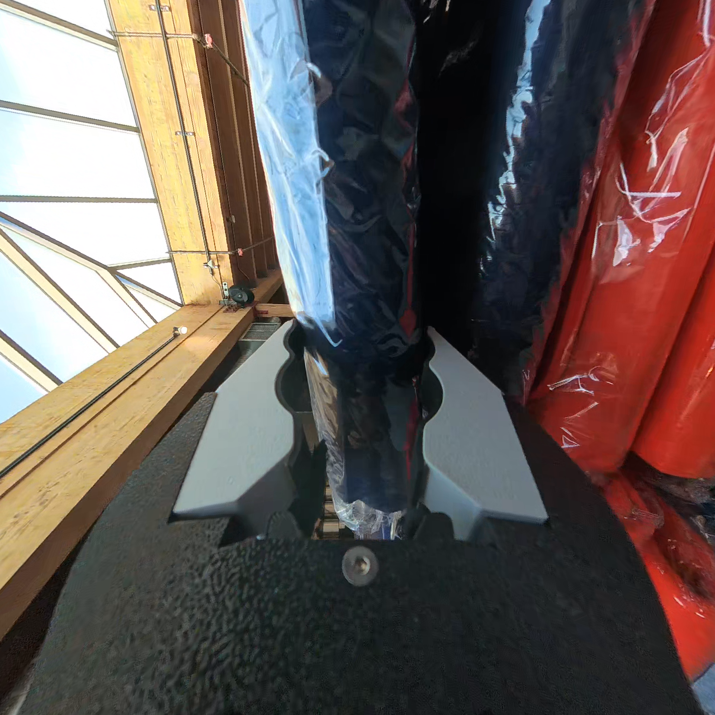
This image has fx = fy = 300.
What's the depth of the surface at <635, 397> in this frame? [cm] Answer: 14.3 centimeters or so.
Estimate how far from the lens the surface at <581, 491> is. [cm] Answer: Maybe 6.5 centimeters.
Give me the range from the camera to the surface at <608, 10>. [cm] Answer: About 8.1 centimeters from the camera.
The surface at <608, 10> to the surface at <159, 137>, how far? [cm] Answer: Estimated: 557.2 centimeters.
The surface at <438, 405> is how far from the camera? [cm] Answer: Roughly 9.4 centimeters from the viewpoint.
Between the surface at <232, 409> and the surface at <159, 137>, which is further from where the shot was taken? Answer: The surface at <159, 137> is more distant.
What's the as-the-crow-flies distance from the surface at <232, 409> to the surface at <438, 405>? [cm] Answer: ~6.1 centimeters
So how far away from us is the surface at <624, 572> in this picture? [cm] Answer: It's about 5.3 centimeters away.
